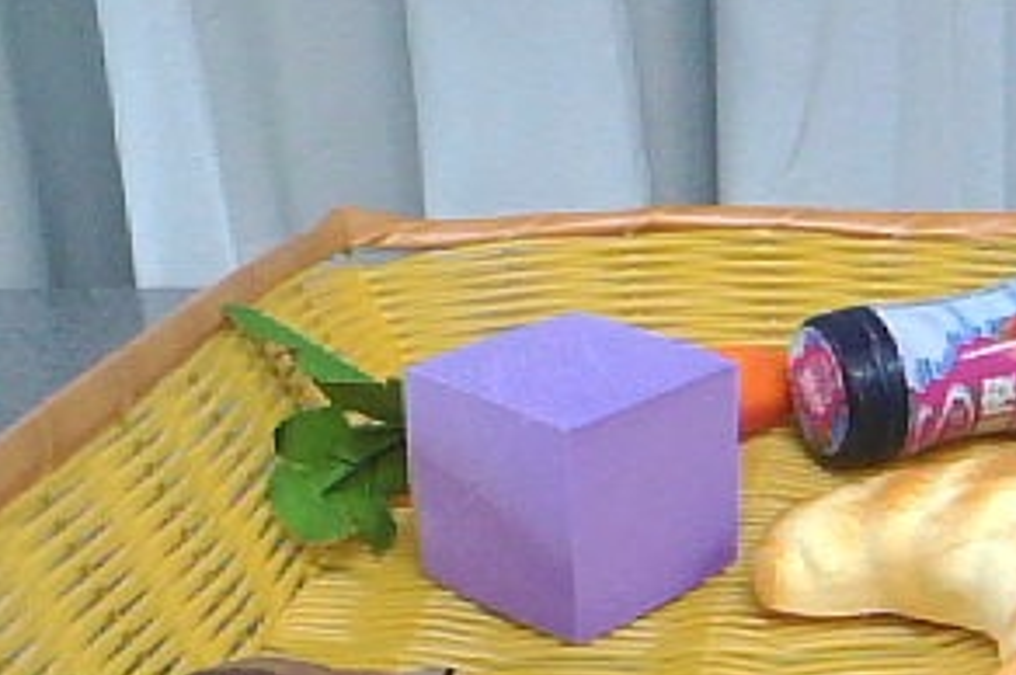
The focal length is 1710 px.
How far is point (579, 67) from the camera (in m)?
0.699
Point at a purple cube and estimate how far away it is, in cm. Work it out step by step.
Position in the image: (572, 447)
Endpoints: (412, 483), (739, 470)
Size in the image = √((739 − 412)² + (483 − 470)²) = 327 px
True size ≈ 8.2 cm
Depth = focal length × true size ÷ size in the image = 1710 × 8.2 ÷ 327 = 42.9 cm
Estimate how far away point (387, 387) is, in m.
0.455
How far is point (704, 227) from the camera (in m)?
0.577
